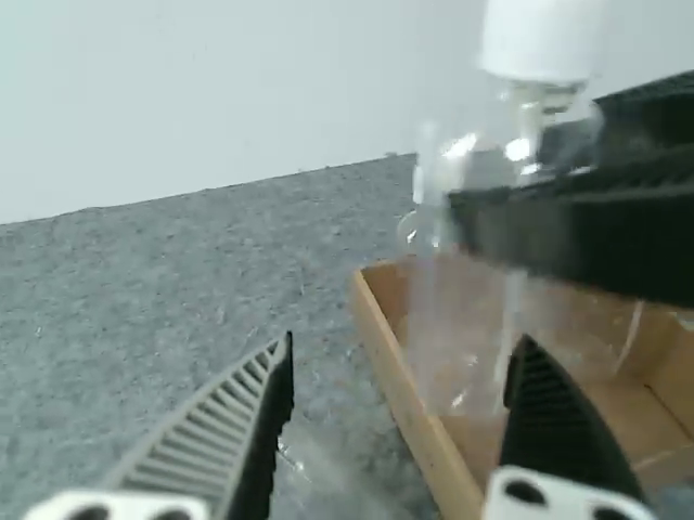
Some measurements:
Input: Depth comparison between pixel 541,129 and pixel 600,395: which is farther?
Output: pixel 600,395
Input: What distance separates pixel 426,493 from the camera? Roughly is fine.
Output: 23 cm
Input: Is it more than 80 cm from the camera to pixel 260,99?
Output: no
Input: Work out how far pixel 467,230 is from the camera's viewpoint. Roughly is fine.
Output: 10 cm
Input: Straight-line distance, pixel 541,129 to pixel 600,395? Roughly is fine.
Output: 20 cm
